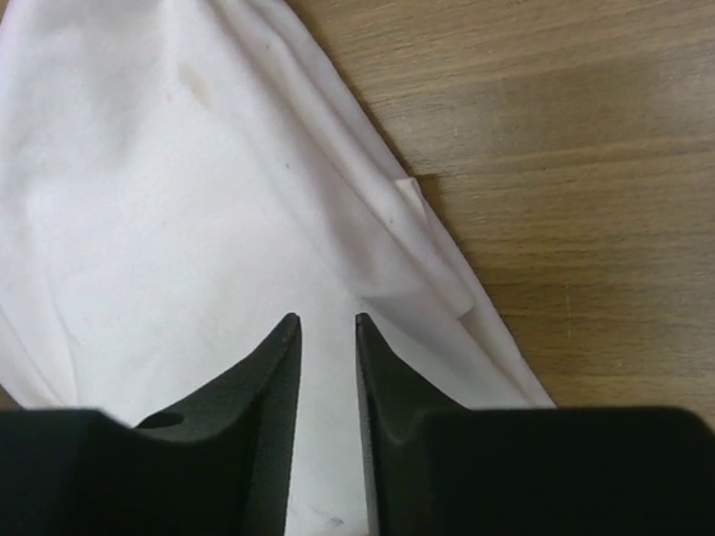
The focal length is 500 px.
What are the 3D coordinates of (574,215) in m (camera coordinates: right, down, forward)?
(0.066, -0.016, 0.154)

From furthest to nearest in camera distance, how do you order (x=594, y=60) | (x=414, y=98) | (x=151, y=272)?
(x=151, y=272), (x=414, y=98), (x=594, y=60)

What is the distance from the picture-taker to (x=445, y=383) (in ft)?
0.539

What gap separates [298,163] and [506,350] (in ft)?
0.303

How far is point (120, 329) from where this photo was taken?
0.689ft

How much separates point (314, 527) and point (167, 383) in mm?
82

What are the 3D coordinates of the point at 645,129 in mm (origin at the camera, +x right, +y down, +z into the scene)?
(81, -39, 140)

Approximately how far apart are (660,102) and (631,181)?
0.022m

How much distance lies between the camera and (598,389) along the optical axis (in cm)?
16.4

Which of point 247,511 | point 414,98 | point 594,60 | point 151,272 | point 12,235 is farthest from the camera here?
point 12,235

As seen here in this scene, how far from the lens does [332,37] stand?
0.171 m

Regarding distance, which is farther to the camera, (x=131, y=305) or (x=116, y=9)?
(x=131, y=305)

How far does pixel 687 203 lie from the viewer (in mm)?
141

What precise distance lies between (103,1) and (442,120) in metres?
0.123

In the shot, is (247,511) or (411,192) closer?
(247,511)

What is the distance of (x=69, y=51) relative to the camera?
17.4cm

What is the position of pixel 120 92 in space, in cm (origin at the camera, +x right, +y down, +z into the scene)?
(-8.7, -6.4, 17.8)

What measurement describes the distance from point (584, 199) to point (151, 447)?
14.3cm

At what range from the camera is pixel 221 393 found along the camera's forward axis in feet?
0.288

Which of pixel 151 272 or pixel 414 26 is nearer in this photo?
pixel 414 26

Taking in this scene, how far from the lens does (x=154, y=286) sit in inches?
7.75

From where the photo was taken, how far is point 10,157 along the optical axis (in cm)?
19.8

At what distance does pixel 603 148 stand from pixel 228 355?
14.5 centimetres
